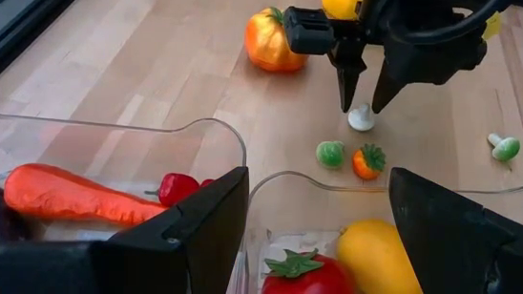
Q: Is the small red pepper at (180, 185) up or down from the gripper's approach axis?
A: The gripper should go down.
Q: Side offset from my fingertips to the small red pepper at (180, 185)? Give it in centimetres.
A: It's 10.9 cm to the left.
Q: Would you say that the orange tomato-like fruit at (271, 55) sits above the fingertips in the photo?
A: Yes.
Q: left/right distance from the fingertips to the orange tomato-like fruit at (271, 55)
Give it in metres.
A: Something like 0.038 m to the left.
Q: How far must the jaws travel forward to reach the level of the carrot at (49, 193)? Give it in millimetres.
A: 112 mm.
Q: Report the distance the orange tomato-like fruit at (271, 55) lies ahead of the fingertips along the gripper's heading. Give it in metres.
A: 0.261 m more.
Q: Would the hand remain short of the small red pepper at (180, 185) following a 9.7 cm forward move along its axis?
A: Yes.
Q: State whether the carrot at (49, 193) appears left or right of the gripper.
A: Left!
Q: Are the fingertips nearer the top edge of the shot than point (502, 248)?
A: Yes.
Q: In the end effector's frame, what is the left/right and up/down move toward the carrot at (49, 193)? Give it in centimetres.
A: You'd move 20.6 cm to the left and 7.8 cm down.
